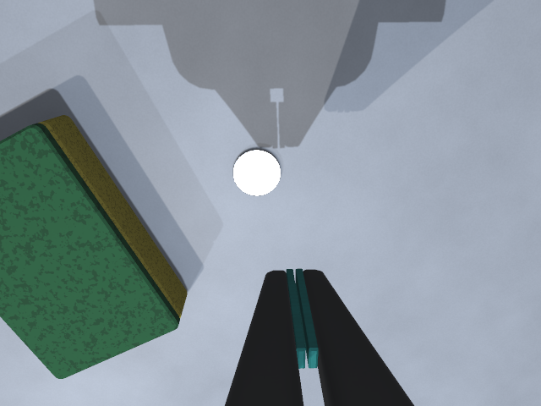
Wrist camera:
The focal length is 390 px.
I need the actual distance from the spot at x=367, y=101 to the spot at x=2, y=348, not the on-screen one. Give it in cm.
Approximately 23.5 centimeters.
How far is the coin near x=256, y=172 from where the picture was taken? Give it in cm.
The depth is 18.4 centimeters.
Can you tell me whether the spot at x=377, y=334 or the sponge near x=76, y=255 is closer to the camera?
The nearer one is the sponge near x=76, y=255.
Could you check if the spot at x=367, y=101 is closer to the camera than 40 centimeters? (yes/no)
Yes.
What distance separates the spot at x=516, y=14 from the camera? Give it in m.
I'd estimate 0.165 meters.
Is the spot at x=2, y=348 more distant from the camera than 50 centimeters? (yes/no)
No.
